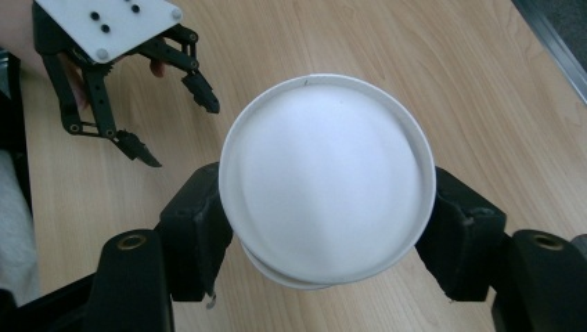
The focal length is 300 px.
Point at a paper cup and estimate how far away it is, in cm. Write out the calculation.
Location: (328, 179)
Opposite edges: (280, 85), (374, 274)
Size in pixels = sqrt((374 - 280)**2 + (274 - 85)**2) = 211 px
Physical size ~ 5.4 cm
Distance from the camera = focal length * physical size / size in pixels = 300 * 5.4 / 211 = 7.7 cm
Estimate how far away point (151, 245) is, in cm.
6.5
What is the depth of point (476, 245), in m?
0.070
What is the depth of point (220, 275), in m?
0.291
